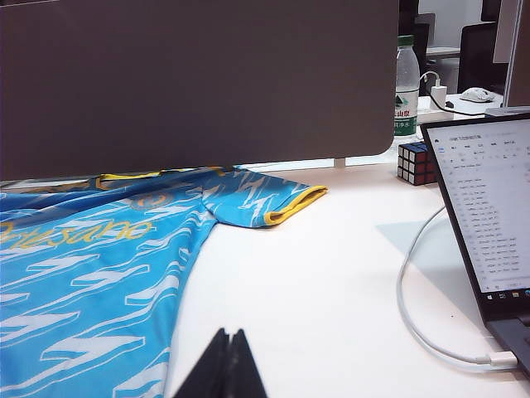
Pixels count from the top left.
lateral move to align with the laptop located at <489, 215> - Right: 21.3 cm.
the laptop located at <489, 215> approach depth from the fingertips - 24.1 cm.
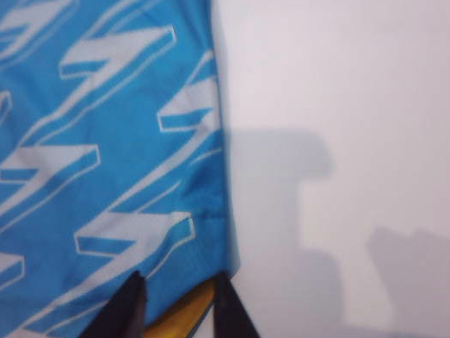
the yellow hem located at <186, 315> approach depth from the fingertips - 6.4 cm.
